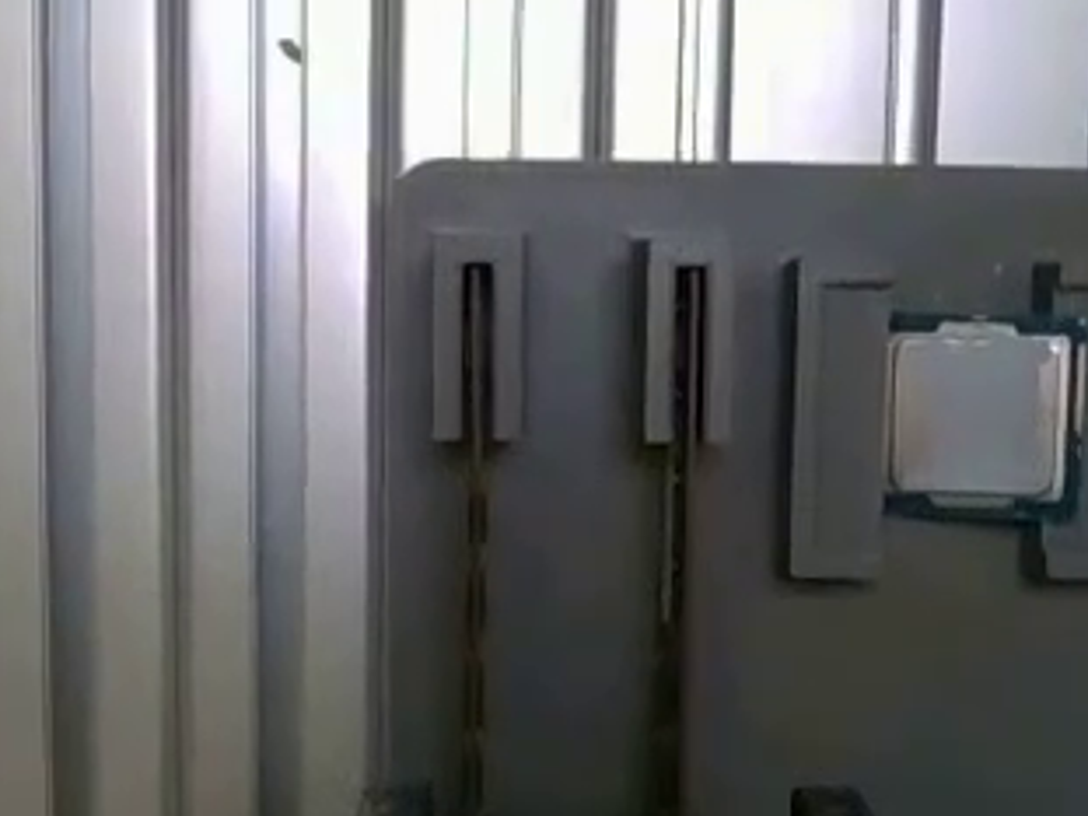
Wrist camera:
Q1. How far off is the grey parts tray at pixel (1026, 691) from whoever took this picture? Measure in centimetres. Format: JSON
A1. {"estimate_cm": 26.5}

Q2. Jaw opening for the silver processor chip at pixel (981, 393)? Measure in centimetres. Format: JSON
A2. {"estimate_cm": 3.3}

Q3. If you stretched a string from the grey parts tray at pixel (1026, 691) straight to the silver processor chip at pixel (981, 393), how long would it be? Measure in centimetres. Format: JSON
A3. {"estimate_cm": 6.0}

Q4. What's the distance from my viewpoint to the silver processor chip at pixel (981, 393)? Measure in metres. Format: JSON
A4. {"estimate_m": 0.250}

